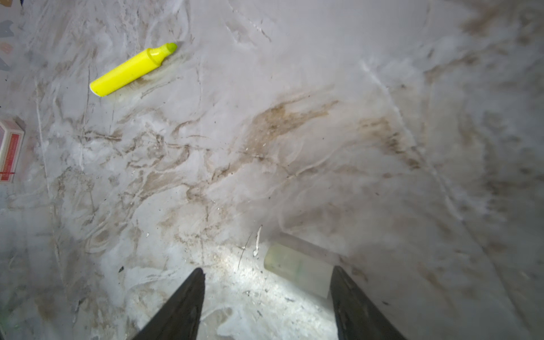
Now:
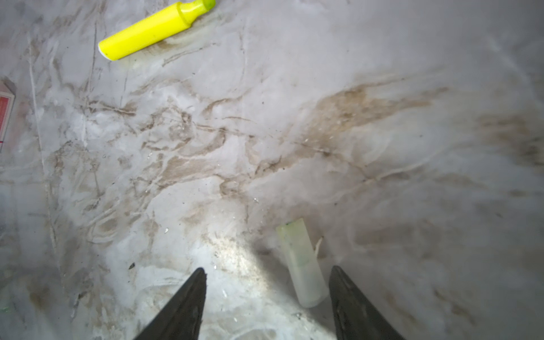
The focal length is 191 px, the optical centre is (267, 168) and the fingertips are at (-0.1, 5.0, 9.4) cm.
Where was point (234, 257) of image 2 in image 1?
[199, 251]
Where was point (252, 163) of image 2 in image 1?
[209, 171]
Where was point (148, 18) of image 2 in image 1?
[128, 61]
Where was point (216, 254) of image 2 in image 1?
[186, 250]
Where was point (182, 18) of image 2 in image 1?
[152, 59]
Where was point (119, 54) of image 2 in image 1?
[106, 91]
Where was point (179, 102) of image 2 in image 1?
[154, 127]
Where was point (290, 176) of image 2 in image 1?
[237, 179]
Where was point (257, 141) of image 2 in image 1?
[212, 153]
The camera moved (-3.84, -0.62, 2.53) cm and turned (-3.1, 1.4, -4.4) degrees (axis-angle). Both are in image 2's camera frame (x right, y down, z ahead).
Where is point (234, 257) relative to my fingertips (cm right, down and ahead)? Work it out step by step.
Match in image 1: (199, 251)
Lens distortion: small
With the camera's turn undone = (199, 251) rotated by (3.1, -1.4, 4.4) degrees = (189, 234)
Shift in x = 189 - 234 = -45 px
Pixels from centre = 189 - 267 = -78 px
Depth = (focal length × move right - pixels from centre × move ahead) / shift = (191 × (-3.84) - (-78) × 2.53) / (-45) = (-733.44 - (-197.34)) / (-45) = -536.1 / (-45) = 11.9 cm
Right of the camera ≈ -2.1 cm
Down from the camera ≈ 5.2 cm
From the fingertips = (right, down, depth) - fingertips = (-2.1, 5.2, 11.9) - (-0.1, 5.0, 9.4) = (-2.0, 0.2, 2.5) cm
Would closing now pinch that exact spot? no
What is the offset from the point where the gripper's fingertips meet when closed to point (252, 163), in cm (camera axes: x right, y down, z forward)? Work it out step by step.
Match in image 1: (209, 171)
Lens distortion: small
With the camera's turn undone = (209, 171) rotated by (3.1, -1.4, 4.4) degrees = (204, 156)
Shift in x = 204 - 252 = -48 px
Pixels from centre = 204 - 267 = -63 px
Depth = (focal length × move right - pixels from centre × move ahead) / shift = (191 × (-3.84) - (-63) × 2.53) / (-48) = (-733.44 - (-159.39)) / (-48) = -574.05 / (-48) = 12.0 cm
Right of the camera = (x - centre x) × depth / focal length = (252 - 267) × 12.0 / 191 = -0.9 cm
Down from the camera = (y - centre y) × depth / focal length = (163 - 168) × 12.0 / 191 = -0.3 cm
From the fingertips = (right, down, depth) - fingertips = (-0.9, -0.3, 12.0) - (-0.1, 5.0, 9.4) = (-0.8, -5.3, 2.6) cm
Would closing now pinch that exact spot? no
